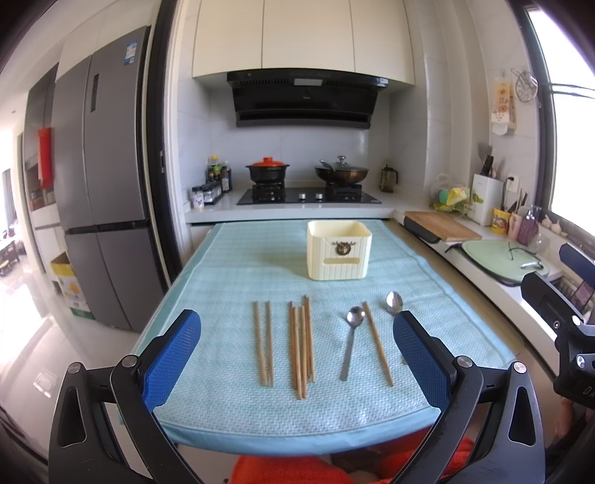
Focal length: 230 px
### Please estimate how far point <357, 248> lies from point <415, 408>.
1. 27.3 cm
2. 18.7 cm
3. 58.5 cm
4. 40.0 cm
4

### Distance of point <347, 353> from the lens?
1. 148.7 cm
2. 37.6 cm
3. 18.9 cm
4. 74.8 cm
2

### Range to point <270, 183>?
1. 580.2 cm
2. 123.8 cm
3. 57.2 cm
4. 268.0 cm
2

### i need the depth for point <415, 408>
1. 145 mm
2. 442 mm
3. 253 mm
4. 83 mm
3

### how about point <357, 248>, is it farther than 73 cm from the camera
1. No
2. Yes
1

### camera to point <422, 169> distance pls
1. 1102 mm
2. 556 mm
1

